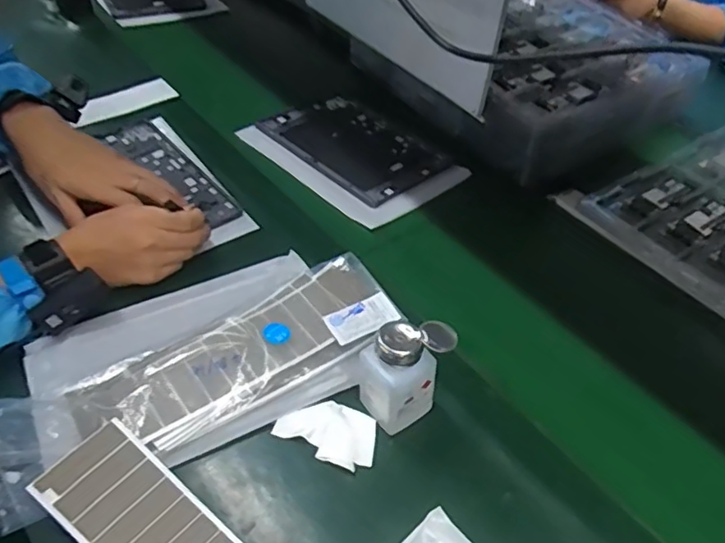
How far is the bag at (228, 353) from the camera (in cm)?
57.0
